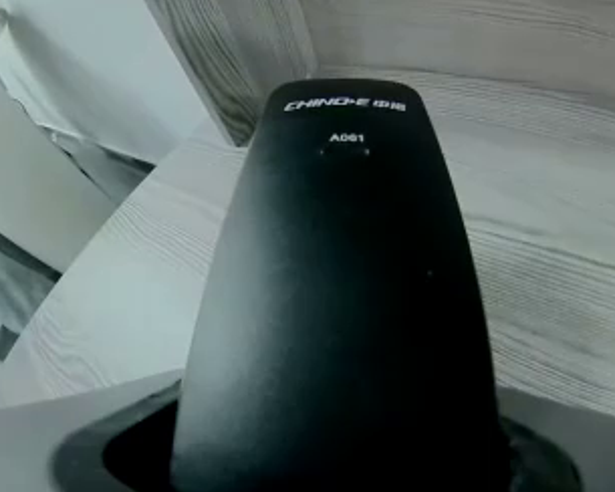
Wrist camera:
How far would I have to move to get from the point at x=488, y=275 to the point at x=347, y=335 in a straight line (inches)? No need to be exact. Say it as you would aloud.
three inches
How far is the handset near x=333, y=287 from where the picture was taken (inches)? No need to be exact. Say it as you would aloud.
four inches
the point at x=438, y=190 or the point at x=456, y=77 nearer to camera
the point at x=438, y=190
how far is the point at x=363, y=130 from the point at x=456, y=77 in real life
Answer in inches. No need to be exact. Say it as you would aloud.
six inches
the camera and the point at x=557, y=303 more than 2 inches apart? (Y/N)
Y
Checking: how far is the point at x=347, y=335 from my camera right now (inches)? No need to be exact. Say it as you would aloud.
four inches
Please compare the point at x=478, y=67 and the point at x=363, y=130 and say which is nearer to the camera.
the point at x=363, y=130
